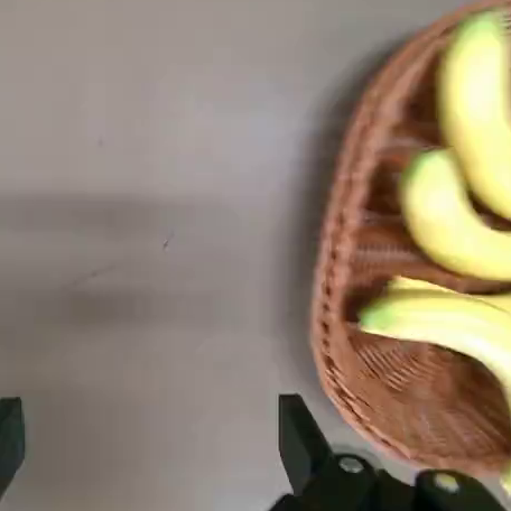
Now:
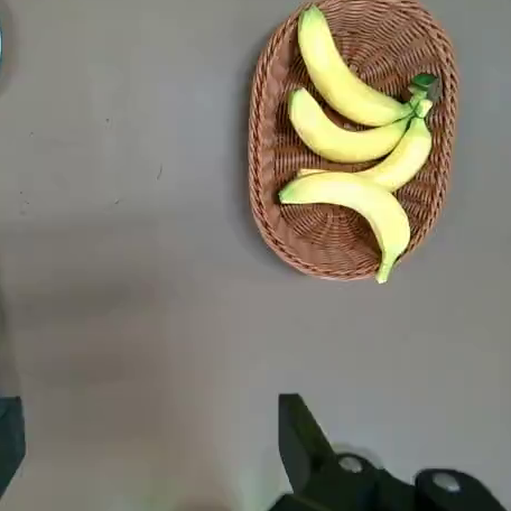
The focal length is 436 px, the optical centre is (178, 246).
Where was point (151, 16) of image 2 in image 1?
out of view
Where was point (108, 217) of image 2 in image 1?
[76, 293]
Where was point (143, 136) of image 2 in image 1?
[150, 179]
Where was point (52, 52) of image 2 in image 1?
[29, 29]
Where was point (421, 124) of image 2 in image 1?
out of view
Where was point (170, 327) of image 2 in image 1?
[146, 470]
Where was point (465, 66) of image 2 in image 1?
out of view
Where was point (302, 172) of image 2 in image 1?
[399, 282]
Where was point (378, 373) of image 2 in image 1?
out of view
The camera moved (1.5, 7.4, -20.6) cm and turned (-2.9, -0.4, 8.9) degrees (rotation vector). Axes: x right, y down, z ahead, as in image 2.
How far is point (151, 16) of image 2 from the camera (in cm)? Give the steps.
Same point in image 1: out of view, so can't triangulate
Depth by eye ≈ 54.0 cm
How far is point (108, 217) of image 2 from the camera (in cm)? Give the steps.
Same point in image 1: (76, 293)
Lens distortion: small
Without the rotation = (76, 293) rotated by (2.9, 0.4, -8.9) degrees = (86, 286)
Shift in y = 286 - 217 = 69 px
Pixels from centre = 286 - 246 = 40 px
Depth = (focal length * move down - pixels from centre * move ahead) / shift = (436 * 7.4 - 40 * (-20.6)) / 69 = (3226.4 - (-824)) / 69 = 4050.4 / 69 = 58.7 cm
